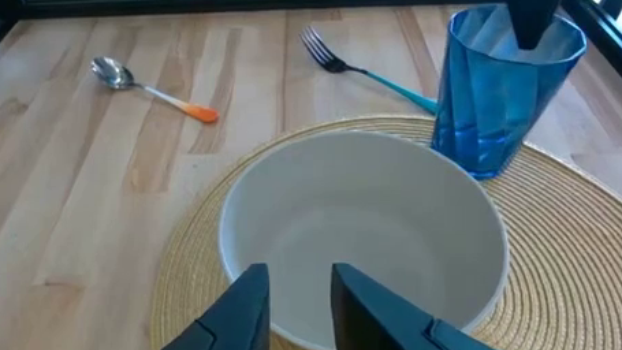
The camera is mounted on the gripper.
Q: If this image were projected onto a see-through screen, is the spoon at (110, 70) on the right or left for viewers behind the screen?
A: right
Q: Sweeping your eyes across this photo in one direction, from which side, left or right, should you start so that the teal handle at (410, 93) is seen before the spoon at (110, 70)?
A: right
Q: In the camera image, with column numbers increasing leftward, does the teal-handled fork at (328, 59) have a smaller or larger column number than the gripper?
A: smaller
